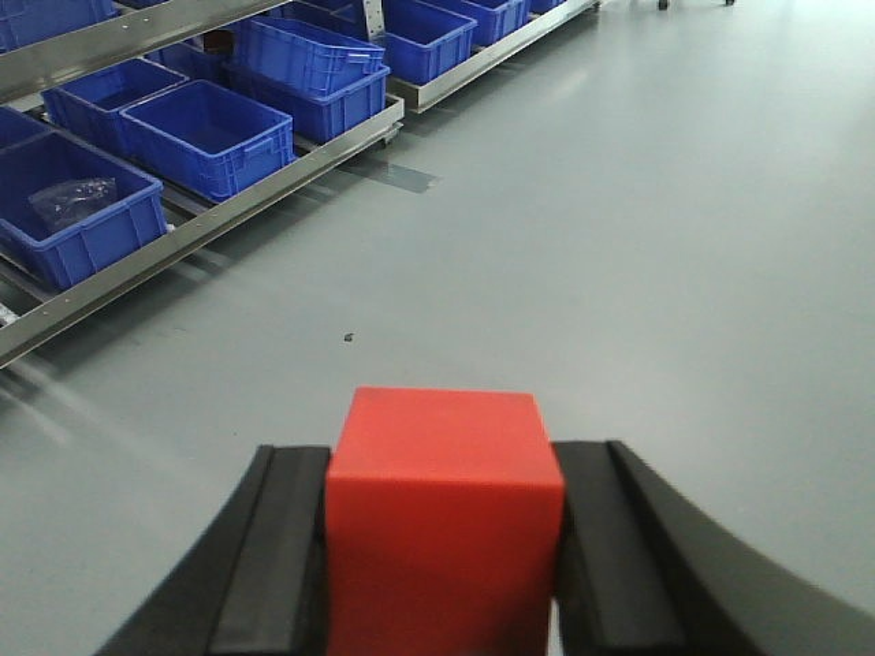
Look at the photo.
> Grasp planning: width of the crate at (208, 137) in cm? Answer in a sentence.
My estimate is 47.4 centimeters.
> How do the crate at (208, 137) and the red cube at (445, 492) compare, which is closer to the camera? Answer in a sentence.
The red cube is closer to the camera.
